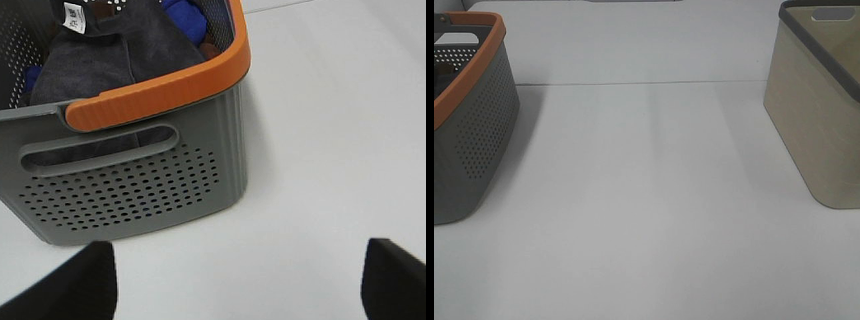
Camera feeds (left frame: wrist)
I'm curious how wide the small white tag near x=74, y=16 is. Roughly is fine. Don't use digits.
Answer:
Twenty-four millimetres
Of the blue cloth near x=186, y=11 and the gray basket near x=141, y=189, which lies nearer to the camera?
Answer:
The gray basket
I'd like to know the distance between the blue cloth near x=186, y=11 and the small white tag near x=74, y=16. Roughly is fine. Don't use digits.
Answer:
One hundred forty-two millimetres
